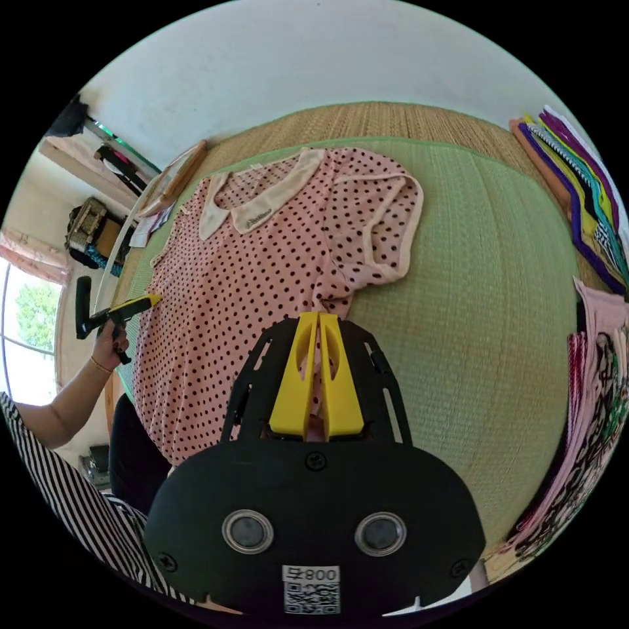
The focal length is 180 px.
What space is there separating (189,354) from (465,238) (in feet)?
1.354

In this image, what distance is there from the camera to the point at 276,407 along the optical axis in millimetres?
64

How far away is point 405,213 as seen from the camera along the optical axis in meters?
0.190

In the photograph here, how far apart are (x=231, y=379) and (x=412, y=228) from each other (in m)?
0.297

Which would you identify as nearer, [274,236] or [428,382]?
[428,382]

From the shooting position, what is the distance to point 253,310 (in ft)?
0.759

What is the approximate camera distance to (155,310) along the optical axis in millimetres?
324

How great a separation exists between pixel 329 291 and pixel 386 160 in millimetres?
221

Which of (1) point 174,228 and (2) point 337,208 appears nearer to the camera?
(2) point 337,208

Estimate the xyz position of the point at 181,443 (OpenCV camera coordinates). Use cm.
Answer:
(-22.8, 20.9, 21.5)

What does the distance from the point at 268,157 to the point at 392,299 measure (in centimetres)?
41.3

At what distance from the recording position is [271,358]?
8.3 cm

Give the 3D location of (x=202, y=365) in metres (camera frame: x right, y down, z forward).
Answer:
(-0.176, 0.072, 0.245)

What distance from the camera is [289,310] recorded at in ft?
0.699

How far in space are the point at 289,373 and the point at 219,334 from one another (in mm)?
209

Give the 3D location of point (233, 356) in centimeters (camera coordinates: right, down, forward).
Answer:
(-11.0, 4.9, 22.7)

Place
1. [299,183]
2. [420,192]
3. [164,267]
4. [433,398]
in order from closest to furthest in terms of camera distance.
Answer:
[433,398] → [420,192] → [299,183] → [164,267]

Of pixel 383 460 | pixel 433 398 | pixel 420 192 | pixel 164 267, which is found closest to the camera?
pixel 383 460

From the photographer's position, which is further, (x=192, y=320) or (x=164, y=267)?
(x=164, y=267)

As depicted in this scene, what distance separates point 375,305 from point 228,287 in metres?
0.212

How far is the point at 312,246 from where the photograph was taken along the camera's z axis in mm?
221

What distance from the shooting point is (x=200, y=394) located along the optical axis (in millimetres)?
234

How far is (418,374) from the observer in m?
0.157
